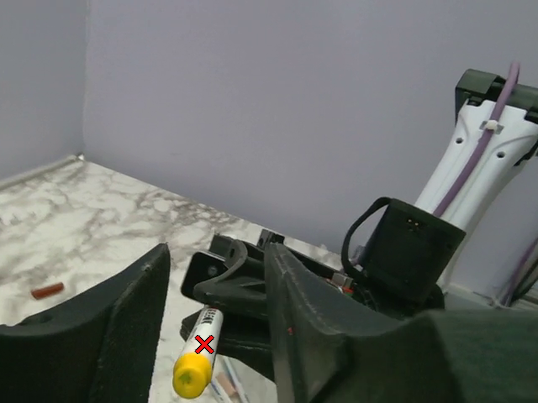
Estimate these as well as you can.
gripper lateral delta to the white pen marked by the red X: 4 mm to the left
